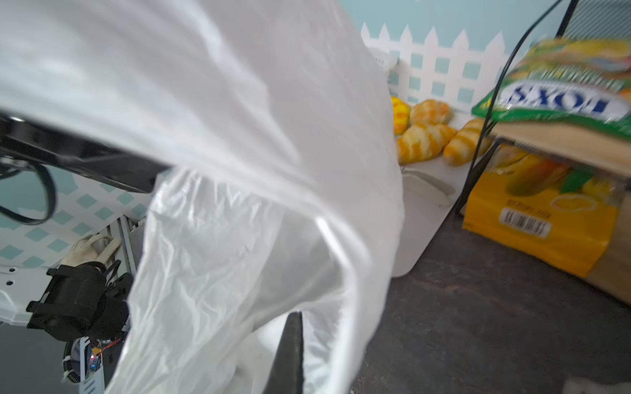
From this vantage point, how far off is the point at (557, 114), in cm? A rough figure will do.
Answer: Somewhere near 24 cm.
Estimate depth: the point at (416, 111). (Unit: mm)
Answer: Approximately 524 mm.
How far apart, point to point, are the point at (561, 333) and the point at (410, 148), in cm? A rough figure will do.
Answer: I get 32 cm.
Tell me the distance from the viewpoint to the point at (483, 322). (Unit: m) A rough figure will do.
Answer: Close to 0.32 m.
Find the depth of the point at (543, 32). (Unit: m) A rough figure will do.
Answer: The depth is 0.38 m.
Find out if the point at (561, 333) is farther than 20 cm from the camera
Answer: Yep
